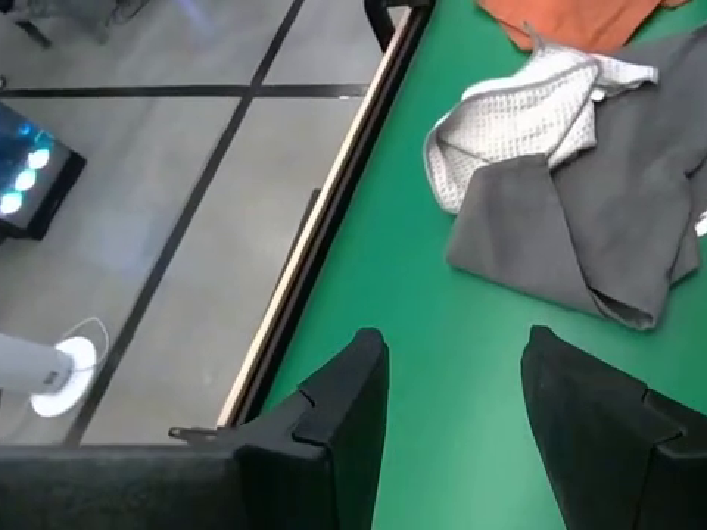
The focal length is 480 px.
To slide the dark grey towel near 576,234 away from the centre of the photo, which side of it should I push, right or left?
A. right
B. left
B.
If the camera turned away from the dark grey towel near 576,234 by mistake, from which edge of the view would the dark grey towel near 576,234 leave, left or right?
A. left
B. right
B.
